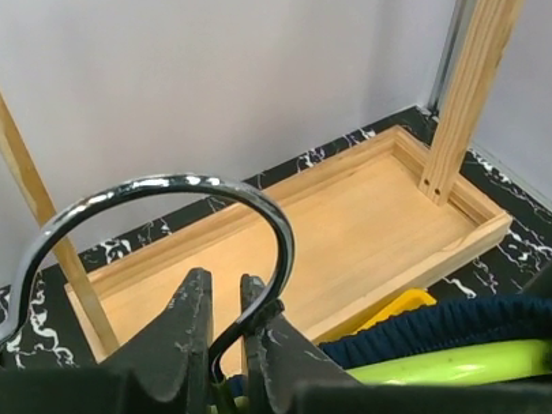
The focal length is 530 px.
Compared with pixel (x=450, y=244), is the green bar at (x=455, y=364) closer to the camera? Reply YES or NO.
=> YES
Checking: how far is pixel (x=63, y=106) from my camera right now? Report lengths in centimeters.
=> Pixel (x=63, y=106) sits about 59.9 cm away.
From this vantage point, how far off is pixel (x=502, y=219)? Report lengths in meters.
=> I'd say 0.747 m.
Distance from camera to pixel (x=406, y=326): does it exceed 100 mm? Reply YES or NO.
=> YES
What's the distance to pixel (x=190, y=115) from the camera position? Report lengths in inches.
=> Its depth is about 28.2 in.
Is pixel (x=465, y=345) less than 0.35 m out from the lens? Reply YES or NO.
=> YES
